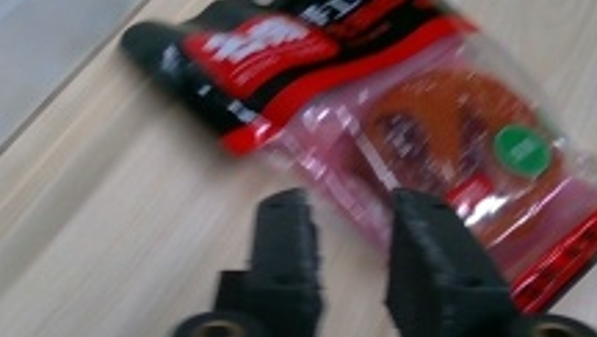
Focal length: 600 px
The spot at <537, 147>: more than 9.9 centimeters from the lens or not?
yes
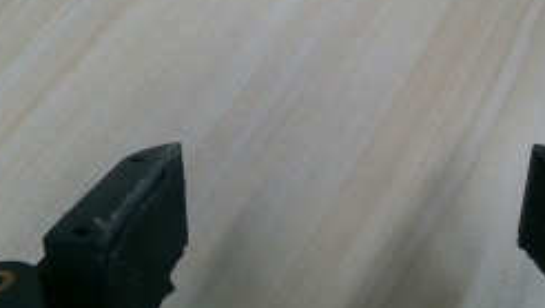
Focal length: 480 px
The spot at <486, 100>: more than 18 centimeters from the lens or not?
no
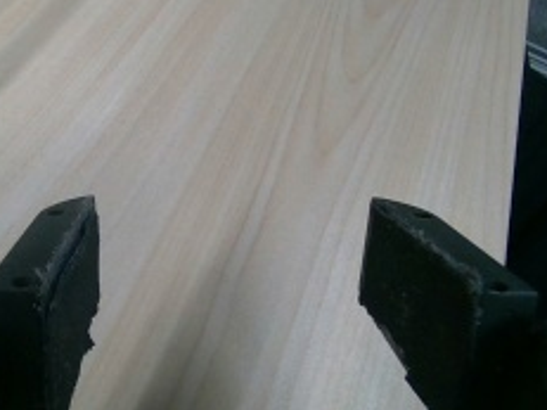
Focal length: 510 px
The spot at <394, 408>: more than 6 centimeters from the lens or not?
yes
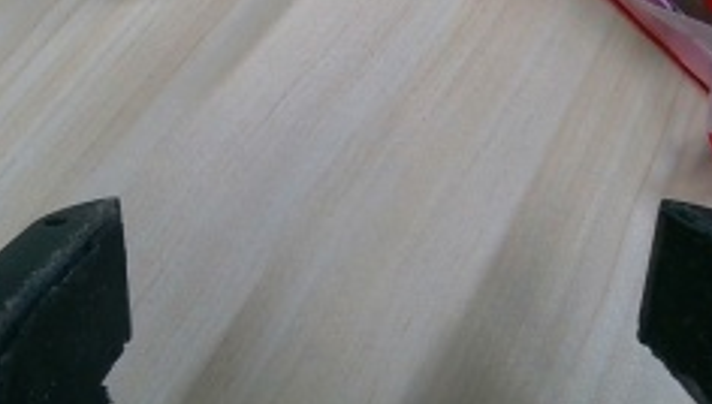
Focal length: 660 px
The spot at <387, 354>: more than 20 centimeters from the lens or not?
no
